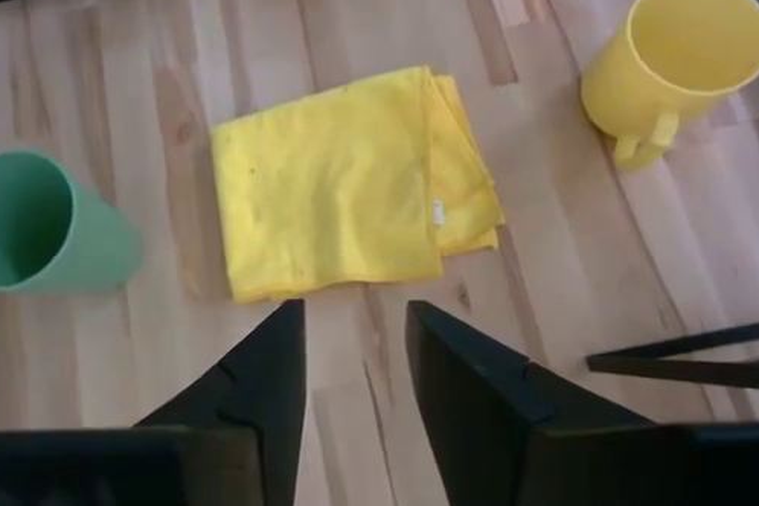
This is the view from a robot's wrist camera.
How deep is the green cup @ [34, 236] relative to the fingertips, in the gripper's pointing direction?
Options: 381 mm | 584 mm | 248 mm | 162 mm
248 mm
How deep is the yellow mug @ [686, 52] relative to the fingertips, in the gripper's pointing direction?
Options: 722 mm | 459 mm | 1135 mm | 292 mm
292 mm
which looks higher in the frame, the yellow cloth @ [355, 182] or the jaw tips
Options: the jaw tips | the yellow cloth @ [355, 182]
the yellow cloth @ [355, 182]
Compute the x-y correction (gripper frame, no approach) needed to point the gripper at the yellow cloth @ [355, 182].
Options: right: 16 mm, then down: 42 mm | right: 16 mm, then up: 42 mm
right: 16 mm, then down: 42 mm
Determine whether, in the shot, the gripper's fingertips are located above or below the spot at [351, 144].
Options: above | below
below
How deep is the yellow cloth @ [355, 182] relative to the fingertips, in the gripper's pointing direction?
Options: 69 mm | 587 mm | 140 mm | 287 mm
287 mm
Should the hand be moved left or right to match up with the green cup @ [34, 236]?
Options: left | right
left
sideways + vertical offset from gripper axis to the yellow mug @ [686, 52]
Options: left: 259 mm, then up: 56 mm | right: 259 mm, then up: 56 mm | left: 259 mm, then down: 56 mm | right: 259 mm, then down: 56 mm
right: 259 mm, then up: 56 mm
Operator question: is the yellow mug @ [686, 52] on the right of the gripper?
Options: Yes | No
Yes
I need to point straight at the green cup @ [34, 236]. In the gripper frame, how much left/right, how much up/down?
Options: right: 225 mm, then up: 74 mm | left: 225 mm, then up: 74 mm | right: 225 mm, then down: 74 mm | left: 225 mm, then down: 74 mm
left: 225 mm, then down: 74 mm
